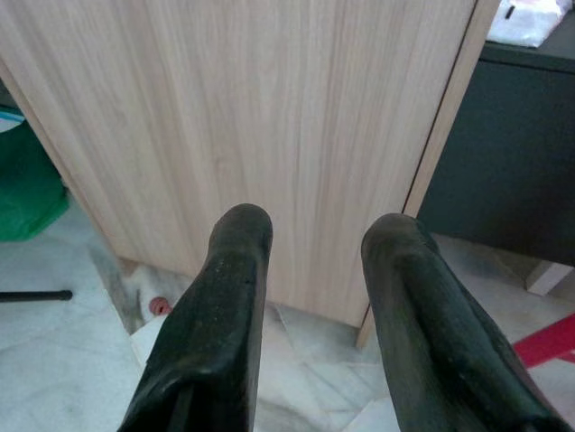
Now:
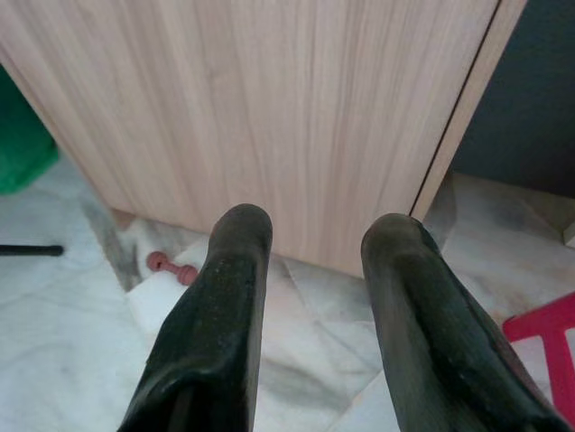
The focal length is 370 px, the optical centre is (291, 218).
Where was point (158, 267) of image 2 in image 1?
[160, 312]
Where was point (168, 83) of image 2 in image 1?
[182, 164]
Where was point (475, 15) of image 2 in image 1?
[416, 137]
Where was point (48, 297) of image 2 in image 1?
[56, 340]
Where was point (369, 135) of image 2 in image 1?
[345, 210]
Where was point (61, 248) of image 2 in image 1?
[70, 293]
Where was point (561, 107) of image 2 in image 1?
[503, 183]
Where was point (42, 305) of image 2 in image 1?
[51, 348]
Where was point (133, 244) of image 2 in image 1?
[136, 289]
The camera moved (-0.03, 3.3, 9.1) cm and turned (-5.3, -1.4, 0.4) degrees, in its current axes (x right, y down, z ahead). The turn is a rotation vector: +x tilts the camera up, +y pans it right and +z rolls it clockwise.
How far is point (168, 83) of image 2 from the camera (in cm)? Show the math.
Match in image 1: (182, 164)
Lens distortion: small
Corrected for the turn = (182, 164) rotated by (5.3, 1.4, -0.4) degrees = (189, 130)
Shift in y = 130 - 83 = 47 px
Pixels from centre = 130 - 218 = -88 px
Depth = (focal length × move down - pixels from centre × move ahead) / shift = (370 × 3.3 - (-88) × 9.1) / 47 = (1221 - (-800.8)) / 47 = 2021.8 / 47 = 43.0 cm
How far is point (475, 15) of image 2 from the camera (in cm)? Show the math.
Match in image 1: (416, 137)
Lens distortion: small
Corrected for the turn = (416, 137) rotated by (5.3, 1.4, -0.4) degrees = (429, 98)
Shift in y = 98 - 15 = 83 px
Pixels from centre = 98 - 218 = -120 px
Depth = (focal length × move down - pixels from centre × move ahead) / shift = (370 × 3.3 - (-120) × 9.1) / 83 = (1221 - (-1092)) / 83 = 2313 / 83 = 27.9 cm
